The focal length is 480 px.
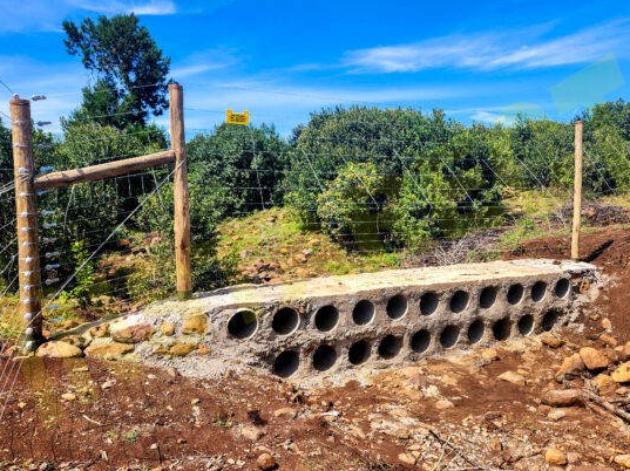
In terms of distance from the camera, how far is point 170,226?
21.9 feet

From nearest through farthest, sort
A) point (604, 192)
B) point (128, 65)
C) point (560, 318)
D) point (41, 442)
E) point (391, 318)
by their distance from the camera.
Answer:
point (41, 442)
point (391, 318)
point (560, 318)
point (604, 192)
point (128, 65)

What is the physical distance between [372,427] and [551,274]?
4.11 meters

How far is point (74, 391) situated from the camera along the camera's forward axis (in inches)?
172

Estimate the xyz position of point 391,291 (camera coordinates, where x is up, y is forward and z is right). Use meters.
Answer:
(-0.70, 5.99, 0.96)

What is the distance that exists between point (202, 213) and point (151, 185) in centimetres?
346

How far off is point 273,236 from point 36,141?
18.1 feet

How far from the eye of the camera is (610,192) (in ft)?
52.0

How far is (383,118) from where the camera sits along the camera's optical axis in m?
13.2

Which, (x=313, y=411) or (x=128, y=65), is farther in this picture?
(x=128, y=65)

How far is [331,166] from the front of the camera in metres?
11.5

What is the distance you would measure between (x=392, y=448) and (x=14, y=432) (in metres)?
3.12

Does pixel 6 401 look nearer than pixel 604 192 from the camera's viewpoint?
Yes

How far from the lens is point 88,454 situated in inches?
143

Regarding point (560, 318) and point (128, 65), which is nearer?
point (560, 318)

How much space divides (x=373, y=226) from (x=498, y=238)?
270cm

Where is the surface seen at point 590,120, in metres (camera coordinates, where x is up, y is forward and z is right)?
(6.09, 25.03, 14.52)

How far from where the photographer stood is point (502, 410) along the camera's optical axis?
16.9 feet

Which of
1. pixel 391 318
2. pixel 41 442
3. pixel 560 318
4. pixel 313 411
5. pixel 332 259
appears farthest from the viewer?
pixel 332 259

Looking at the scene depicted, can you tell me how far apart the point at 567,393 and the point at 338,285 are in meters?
2.84

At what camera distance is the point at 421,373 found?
5984 millimetres

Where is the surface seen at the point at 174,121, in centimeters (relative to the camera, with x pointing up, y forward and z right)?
(124, 518, -153)

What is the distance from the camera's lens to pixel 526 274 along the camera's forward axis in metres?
6.96
